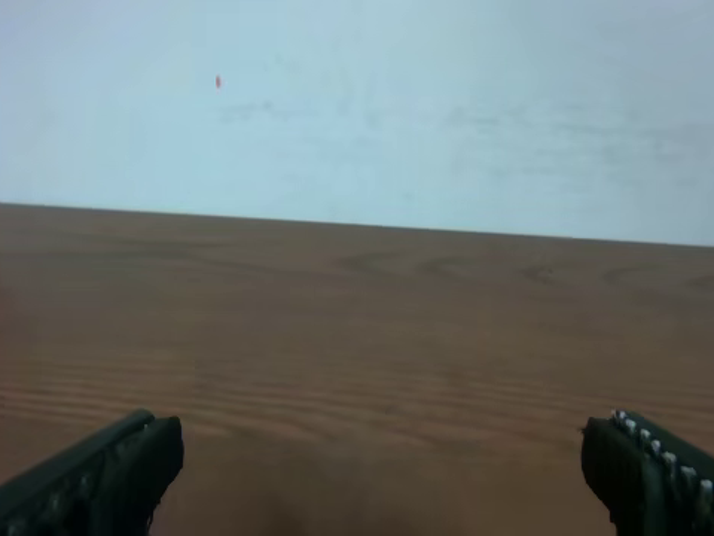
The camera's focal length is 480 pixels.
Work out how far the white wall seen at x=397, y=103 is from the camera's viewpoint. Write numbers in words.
Fifty-six centimetres
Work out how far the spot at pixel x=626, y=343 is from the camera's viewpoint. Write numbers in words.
Forty-three centimetres
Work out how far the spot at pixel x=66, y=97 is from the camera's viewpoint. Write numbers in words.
Fifty-eight centimetres
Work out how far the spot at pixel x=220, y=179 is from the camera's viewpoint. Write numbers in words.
Sixty-one centimetres
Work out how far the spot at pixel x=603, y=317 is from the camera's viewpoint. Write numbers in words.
Forty-six centimetres
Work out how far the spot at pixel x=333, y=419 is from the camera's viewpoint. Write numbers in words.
Thirty-four centimetres
